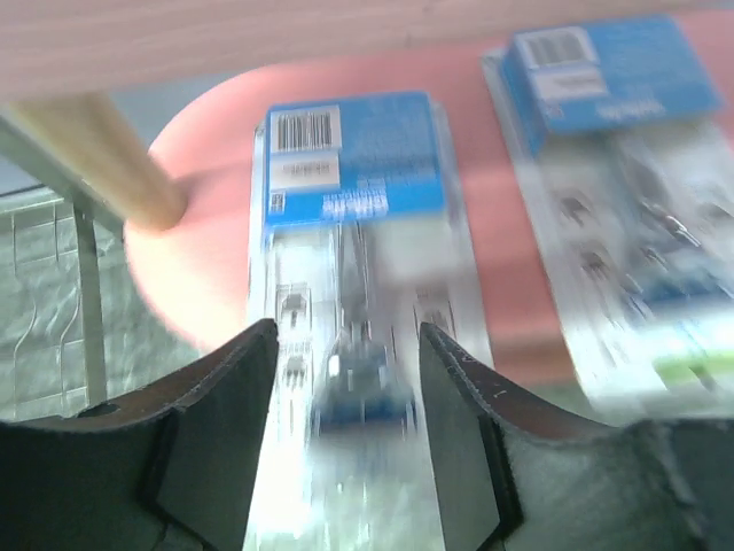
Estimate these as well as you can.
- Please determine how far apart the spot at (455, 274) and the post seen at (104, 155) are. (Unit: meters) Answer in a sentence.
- The straight-line distance between the spot at (455, 274) and the post seen at (104, 155) is 0.154 meters.
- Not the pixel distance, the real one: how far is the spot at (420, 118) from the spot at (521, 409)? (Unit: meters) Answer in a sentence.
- From the spot at (420, 118) to the spot at (521, 409) it is 0.167 meters.
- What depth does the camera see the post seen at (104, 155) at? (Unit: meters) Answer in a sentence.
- The post seen at (104, 155) is at a depth of 0.176 meters.
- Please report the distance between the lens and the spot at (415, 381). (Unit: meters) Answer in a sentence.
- The camera's distance to the spot at (415, 381) comes out to 0.186 meters.
